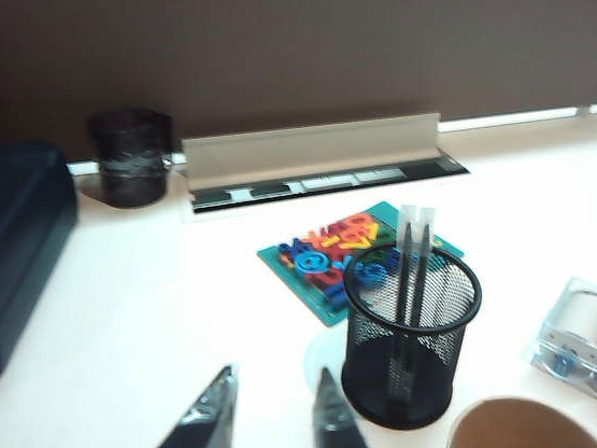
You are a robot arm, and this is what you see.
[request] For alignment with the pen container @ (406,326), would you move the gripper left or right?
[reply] right
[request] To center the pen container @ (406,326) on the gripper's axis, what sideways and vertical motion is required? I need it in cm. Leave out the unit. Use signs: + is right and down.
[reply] [5.7, 13.1]
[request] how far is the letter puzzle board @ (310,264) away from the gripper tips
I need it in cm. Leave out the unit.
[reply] 38.2
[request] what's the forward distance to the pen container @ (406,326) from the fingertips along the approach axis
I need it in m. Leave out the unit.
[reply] 0.150
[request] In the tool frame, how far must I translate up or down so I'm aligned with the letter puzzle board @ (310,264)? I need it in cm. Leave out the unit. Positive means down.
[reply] 21.4
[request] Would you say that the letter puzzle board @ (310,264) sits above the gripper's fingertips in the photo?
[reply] yes
